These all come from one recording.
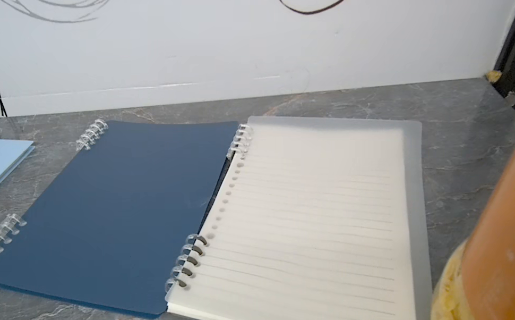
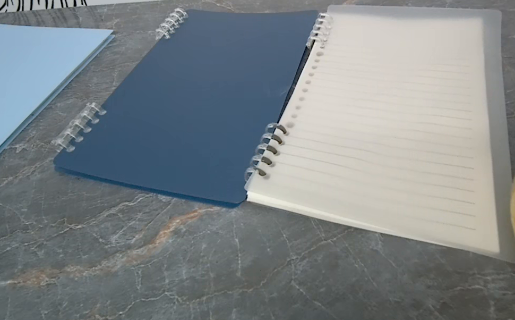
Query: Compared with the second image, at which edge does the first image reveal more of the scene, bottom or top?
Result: top
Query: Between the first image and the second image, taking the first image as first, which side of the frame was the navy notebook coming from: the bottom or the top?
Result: the bottom
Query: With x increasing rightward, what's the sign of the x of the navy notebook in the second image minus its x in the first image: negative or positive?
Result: positive
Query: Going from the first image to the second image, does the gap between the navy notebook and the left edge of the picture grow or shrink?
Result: grow
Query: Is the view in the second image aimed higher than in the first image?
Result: no
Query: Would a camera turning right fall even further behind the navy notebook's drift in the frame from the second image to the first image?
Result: yes
